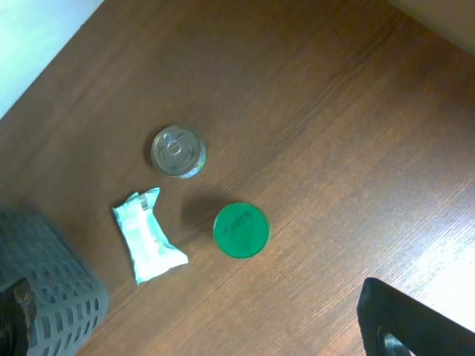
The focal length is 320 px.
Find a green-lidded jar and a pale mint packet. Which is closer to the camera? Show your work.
Green-lidded jar: pixel (241, 230), depth ≈ 37.5 cm
Pale mint packet: pixel (155, 256), depth ≈ 45.3 cm
Depths: 37.5 < 45.3
Answer: green-lidded jar
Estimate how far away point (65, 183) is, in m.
0.54
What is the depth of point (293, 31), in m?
0.48
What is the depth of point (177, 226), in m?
0.48
